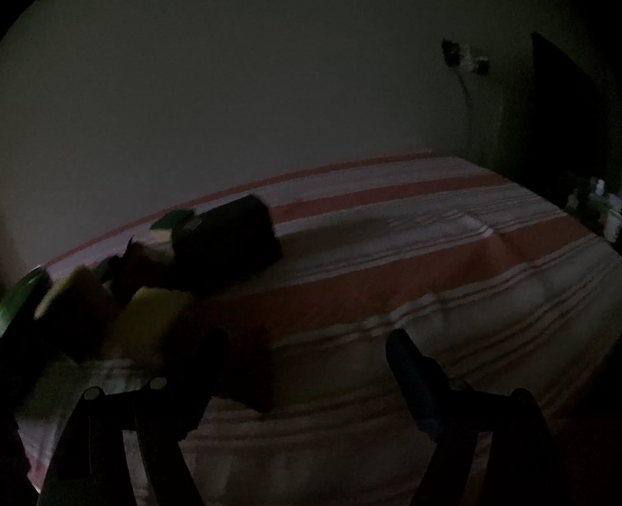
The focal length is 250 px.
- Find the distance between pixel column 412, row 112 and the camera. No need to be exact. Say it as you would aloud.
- Forty-eight centimetres
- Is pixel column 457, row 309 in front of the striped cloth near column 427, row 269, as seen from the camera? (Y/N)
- Y
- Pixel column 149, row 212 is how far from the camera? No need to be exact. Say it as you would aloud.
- Forty-eight centimetres
